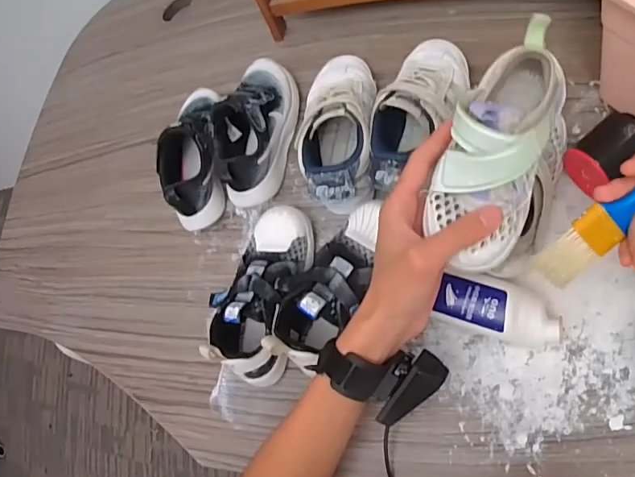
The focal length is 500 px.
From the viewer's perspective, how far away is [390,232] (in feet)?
1.148

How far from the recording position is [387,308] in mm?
335

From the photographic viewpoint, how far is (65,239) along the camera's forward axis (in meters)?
0.668

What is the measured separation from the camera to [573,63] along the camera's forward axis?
0.473 meters

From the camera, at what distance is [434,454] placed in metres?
0.402

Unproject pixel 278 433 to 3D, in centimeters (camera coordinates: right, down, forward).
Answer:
(-3.9, 15.6, 38.4)

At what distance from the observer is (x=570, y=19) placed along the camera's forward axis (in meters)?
0.479

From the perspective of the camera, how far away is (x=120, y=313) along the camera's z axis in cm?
58.1

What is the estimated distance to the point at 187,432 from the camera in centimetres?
49.7

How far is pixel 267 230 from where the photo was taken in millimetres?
497

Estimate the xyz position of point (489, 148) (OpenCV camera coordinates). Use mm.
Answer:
(109, -59, 302)

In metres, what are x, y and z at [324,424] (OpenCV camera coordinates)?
(-0.001, 0.145, 0.374)
